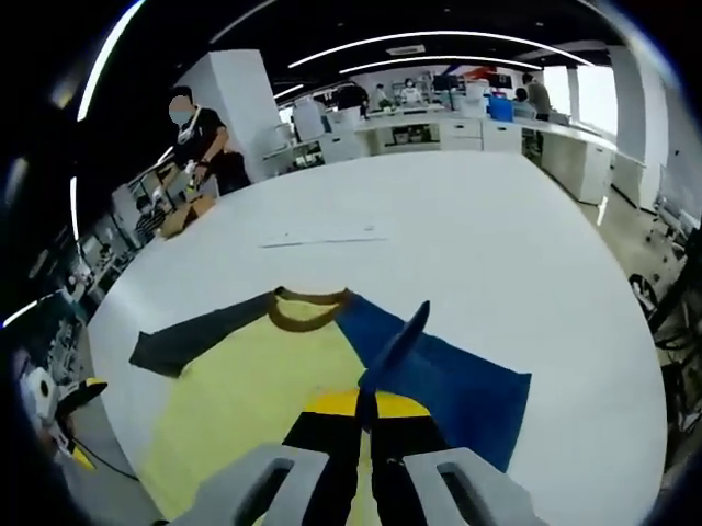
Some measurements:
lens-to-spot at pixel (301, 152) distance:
2.768 metres.
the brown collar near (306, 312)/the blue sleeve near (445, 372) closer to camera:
The blue sleeve.
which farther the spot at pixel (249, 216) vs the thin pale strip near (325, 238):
The spot at pixel (249, 216).
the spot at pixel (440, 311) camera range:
0.264 metres.
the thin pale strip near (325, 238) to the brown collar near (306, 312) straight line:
0.185 metres.
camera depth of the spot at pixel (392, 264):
0.344 metres.
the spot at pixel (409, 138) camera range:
3.772 metres.
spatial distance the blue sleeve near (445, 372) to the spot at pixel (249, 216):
0.716 metres.
